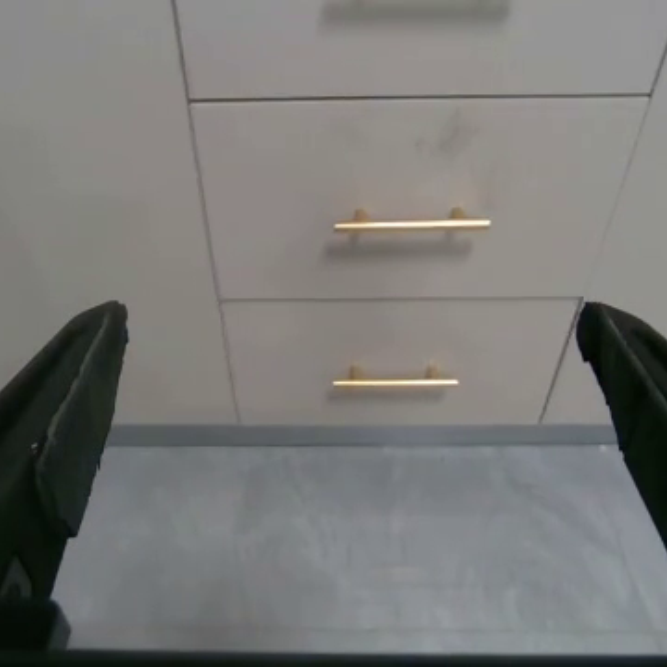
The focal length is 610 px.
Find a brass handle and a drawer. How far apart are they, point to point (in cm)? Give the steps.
Brass handle: at (354, 225), depth ≈ 62.9 cm
Drawer: at (519, 160), depth ≈ 58.8 cm
Gap across the image ≈ 16.8 cm
Depth gap = 62.9 - 58.8 = 4.1 cm
Straight-line distance = √(gap across the image² + depth gap²) = √(16.8² + 4.1²) = 17.3 cm
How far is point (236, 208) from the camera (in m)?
0.625
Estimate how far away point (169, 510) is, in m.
0.814
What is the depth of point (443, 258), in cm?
66.7
